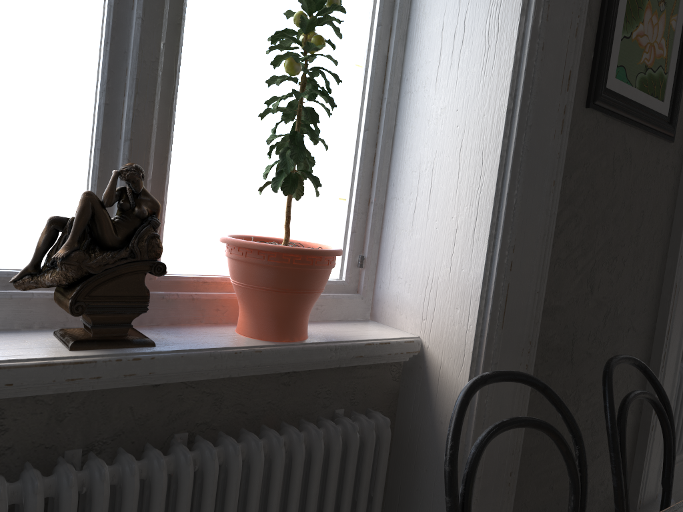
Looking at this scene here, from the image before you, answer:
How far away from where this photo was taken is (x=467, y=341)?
1377 millimetres

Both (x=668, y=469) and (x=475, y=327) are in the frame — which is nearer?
(x=475, y=327)

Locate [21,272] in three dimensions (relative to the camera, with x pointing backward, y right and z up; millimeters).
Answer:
(-1014, -594, -28)

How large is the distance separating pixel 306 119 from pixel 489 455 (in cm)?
89

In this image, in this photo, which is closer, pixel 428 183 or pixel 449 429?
pixel 449 429

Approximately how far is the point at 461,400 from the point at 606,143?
0.92m

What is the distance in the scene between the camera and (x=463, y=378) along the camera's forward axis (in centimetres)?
138

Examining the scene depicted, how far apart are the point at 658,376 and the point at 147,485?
1645 mm

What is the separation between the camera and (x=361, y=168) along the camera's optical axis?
5.21 feet

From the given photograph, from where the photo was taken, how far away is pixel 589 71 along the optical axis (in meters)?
1.52

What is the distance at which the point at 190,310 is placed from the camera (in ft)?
4.26

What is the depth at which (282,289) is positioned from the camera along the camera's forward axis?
1210 millimetres

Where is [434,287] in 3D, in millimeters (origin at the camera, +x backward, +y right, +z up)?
(-1465, 168, -79)

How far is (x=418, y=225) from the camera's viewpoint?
4.98 ft

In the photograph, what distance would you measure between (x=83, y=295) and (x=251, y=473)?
47cm

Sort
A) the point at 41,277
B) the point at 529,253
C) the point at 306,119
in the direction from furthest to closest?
the point at 529,253 → the point at 306,119 → the point at 41,277

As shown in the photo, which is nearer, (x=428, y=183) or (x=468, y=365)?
(x=468, y=365)

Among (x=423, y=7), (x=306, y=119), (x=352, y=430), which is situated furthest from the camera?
(x=423, y=7)

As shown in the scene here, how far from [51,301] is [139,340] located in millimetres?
201

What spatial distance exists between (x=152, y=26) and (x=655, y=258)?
1.62m

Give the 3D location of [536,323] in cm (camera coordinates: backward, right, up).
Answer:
(-146, 42, -17)

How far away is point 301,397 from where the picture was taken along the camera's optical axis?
4.39ft

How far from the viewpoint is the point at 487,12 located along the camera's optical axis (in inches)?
54.4
